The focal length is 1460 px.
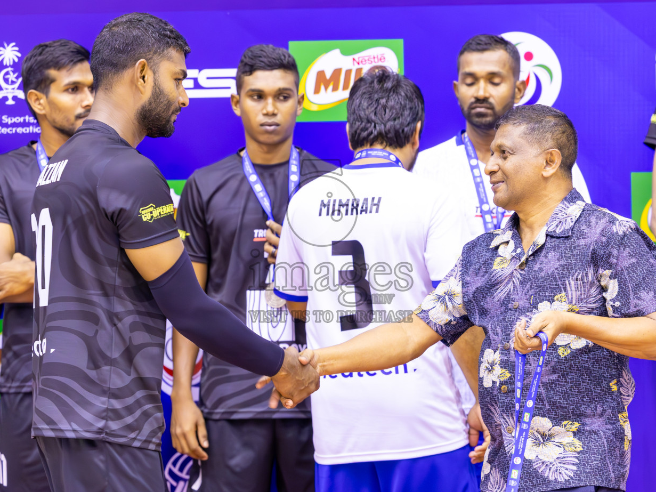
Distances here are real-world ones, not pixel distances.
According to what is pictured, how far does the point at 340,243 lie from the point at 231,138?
8.66 ft

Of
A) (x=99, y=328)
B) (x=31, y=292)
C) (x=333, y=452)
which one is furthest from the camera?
(x=31, y=292)

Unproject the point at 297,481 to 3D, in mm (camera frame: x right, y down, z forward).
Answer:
(-147, 1119, 6938)

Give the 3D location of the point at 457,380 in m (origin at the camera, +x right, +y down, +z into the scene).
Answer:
(0.62, 0.64, 6.95)

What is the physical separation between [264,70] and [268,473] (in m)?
1.99

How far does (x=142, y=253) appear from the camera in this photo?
14.2 feet

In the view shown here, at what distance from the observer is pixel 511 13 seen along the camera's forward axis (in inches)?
319

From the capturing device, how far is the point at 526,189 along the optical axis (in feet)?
15.4

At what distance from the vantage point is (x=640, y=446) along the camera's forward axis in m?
7.96

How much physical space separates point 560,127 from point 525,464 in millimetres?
1139

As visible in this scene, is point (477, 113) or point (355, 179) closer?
point (355, 179)

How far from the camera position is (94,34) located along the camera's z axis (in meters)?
8.21

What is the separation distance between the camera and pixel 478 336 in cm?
583

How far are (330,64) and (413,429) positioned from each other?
3075mm

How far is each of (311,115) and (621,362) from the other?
13.4 ft

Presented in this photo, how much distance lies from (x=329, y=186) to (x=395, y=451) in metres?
1.09

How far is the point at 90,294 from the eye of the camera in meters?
4.38

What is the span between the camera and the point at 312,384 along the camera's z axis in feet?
17.5

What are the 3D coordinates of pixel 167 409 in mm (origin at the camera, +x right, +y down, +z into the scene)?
(-902, 917, 8216)

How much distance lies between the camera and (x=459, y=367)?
7.03 m

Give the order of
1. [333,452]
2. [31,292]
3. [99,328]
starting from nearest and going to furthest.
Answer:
[99,328], [333,452], [31,292]

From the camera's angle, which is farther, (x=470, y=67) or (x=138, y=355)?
(x=470, y=67)

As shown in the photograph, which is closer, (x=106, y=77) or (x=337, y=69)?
(x=106, y=77)
